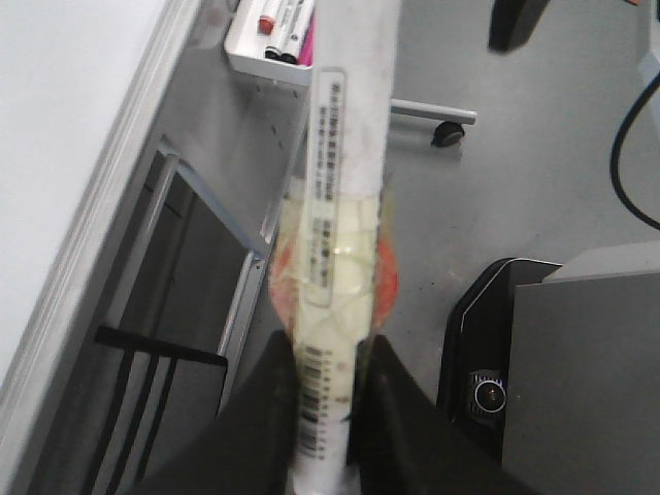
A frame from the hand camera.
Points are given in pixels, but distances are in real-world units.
Q1. How far apart, point to point, are point (8,85) and point (586,184)? A rough figure will do. Write numbers in words.
A1. one hundred thirteen centimetres

Q2. camera to point (531,357) distance pls
A rough figure will do. Write numbers in words.
A2. seventy-six centimetres

Q3. Are the camera and point (170,143) more than 70 centimetres apart? Yes or no?
A3. no

Q4. For this image, determine the depth of point (362,238). A rough figure will do. Write numbers in words.
A4. nine centimetres

Q5. Report the depth difference of point (513,61) with respect to point (8,85). A rough figure will do. Write numbers in words.
A5. ninety-nine centimetres

Q6. How far into the scene is point (586,184), counting from the camera? A rough figure will do. Write numbers in words.
A6. one hundred twelve centimetres

